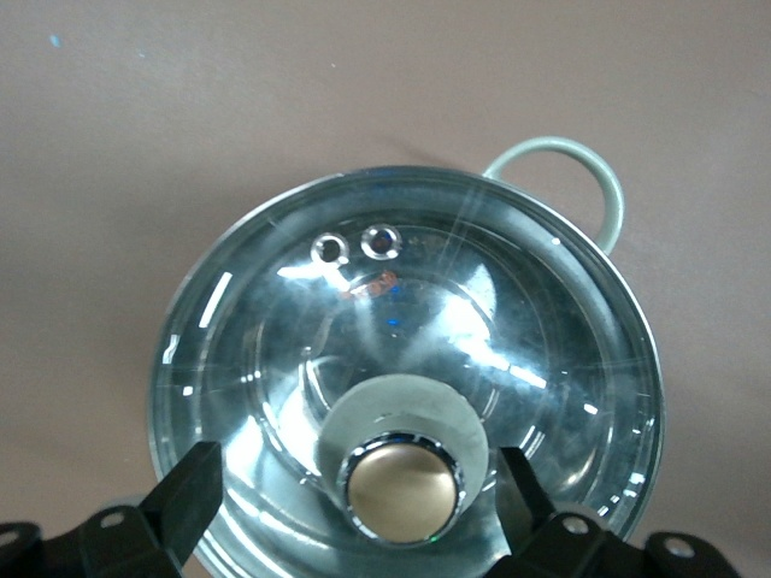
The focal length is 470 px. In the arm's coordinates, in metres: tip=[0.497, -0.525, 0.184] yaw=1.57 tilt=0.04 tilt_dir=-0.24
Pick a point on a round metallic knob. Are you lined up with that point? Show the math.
Round metallic knob: at (402, 484)
Where the gripper would land: (359, 470)
Gap right in the picture ≈ 0.015 m
Gap up in the picture ≈ -0.001 m
Picture right, in the arm's axes = (cos(yaw), sin(yaw)) = (cos(1.57), sin(1.57)) = (0.001, 1.000)
Picture up, in the arm's axes = (-sin(yaw), cos(yaw)) = (-1.000, 0.001)
Move = gap right × picture right + gap up × picture up = 0.015 × (0.001, 1.000) + (-0.001) × (-1.000, 0.001) = (0.001, 0.015) m
New position = tip + move = (0.497, -0.525) + (0.001, 0.015) = (0.498, -0.510) m
Length of the move = √(0.001² + 0.015²) = 0.015 m
Lined up (within 0.02 m)? 0.015 < 0.02, so yes
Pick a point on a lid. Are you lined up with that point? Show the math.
Lid: at (558, 337)
Where the gripper would land: (359, 470)
Gap right in the picture ≈ 0.091 m
Gap up in the picture ≈ 0.032 m
Picture right, in the arm's axes = (cos(yaw), sin(yaw)) = (cos(1.57), sin(1.57)) = (0.001, 1.000)
Picture up, in the arm's axes = (-sin(yaw), cos(yaw)) = (-1.000, 0.001)
Move = gap right × picture right + gap up × picture up = 0.091 × (0.001, 1.000) + 0.032 × (-1.000, 0.001) = (-0.032, 0.091) m
New position = tip + move = (0.497, -0.525) + (-0.032, 0.091) = (0.465, -0.434) m
Length of the move = √((-0.032)² + 0.091²) = 0.096 m
Lined up (within 0.02 m)? 0.096 ≥ 0.02, so no
